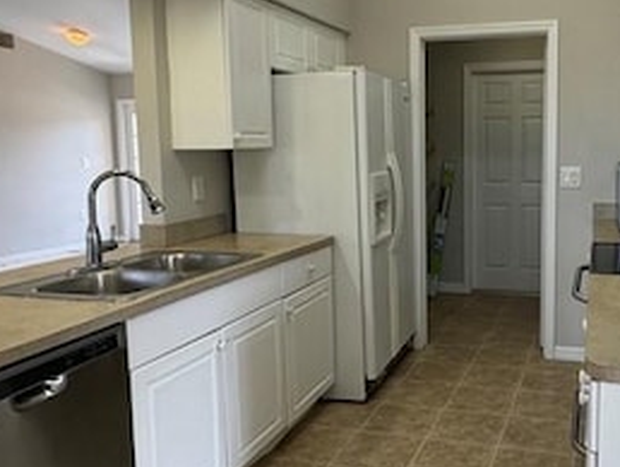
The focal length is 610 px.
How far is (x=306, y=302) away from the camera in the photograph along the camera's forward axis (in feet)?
10.1

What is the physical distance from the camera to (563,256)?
3665 millimetres

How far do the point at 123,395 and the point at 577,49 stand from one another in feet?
10.0

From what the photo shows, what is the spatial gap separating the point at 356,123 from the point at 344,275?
0.81 meters

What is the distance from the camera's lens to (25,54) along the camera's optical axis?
8.35m

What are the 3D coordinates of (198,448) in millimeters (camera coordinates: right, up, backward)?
(-357, -752, -2330)

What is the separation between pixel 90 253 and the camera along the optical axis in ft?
8.65

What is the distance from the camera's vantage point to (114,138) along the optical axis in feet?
31.7

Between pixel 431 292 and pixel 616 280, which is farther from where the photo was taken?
pixel 431 292

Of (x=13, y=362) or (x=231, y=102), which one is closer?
(x=13, y=362)

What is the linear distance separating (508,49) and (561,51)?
165cm

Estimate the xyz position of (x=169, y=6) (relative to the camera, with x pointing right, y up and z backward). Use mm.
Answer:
(-612, 1064, -3029)

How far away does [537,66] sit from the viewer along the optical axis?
16.3 feet

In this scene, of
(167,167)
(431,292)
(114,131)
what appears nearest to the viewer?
(167,167)

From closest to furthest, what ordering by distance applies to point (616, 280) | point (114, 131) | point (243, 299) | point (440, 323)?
1. point (616, 280)
2. point (243, 299)
3. point (440, 323)
4. point (114, 131)

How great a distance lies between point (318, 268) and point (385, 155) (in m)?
0.78

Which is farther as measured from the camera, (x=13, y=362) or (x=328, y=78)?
(x=328, y=78)

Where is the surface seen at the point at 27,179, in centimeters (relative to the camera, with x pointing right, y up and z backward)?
(-331, 69, -849)

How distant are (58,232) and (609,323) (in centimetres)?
849

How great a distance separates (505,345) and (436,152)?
2.13 meters

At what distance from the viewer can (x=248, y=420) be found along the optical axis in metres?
2.61

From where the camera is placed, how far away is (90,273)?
2.58 metres

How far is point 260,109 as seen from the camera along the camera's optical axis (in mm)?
3201
